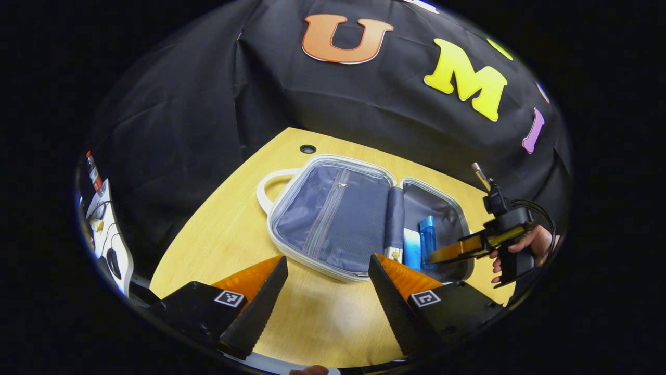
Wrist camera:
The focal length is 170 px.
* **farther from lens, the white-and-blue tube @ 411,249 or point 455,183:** point 455,183
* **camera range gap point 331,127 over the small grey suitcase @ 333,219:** 0.286 metres
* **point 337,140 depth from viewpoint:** 0.601 metres
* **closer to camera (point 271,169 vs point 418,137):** point 271,169
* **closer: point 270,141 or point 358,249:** point 358,249
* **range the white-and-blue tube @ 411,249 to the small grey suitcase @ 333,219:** 0.180 metres
